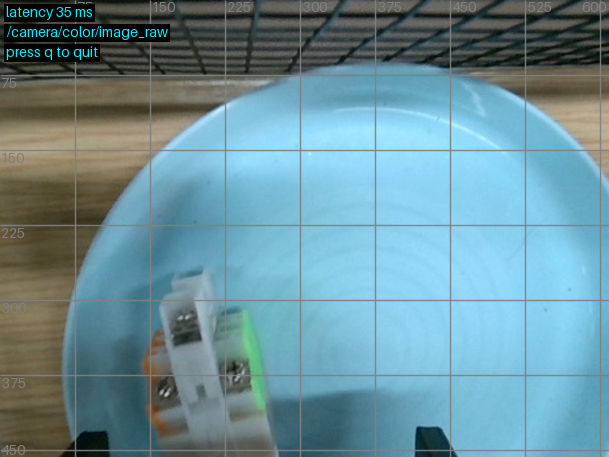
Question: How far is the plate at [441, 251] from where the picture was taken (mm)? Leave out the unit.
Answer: 173

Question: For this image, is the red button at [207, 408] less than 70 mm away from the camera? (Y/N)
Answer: N.

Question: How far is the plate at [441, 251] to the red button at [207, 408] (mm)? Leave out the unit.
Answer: 90

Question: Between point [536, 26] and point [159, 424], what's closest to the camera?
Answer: point [536, 26]

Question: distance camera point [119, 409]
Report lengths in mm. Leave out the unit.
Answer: 158

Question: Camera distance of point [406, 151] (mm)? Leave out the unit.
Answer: 161

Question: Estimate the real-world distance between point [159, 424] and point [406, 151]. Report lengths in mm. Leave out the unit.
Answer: 107

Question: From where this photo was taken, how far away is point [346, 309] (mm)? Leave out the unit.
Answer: 173

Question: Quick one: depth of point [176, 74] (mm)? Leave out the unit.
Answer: 153

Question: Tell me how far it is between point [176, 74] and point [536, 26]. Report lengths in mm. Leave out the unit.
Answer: 96

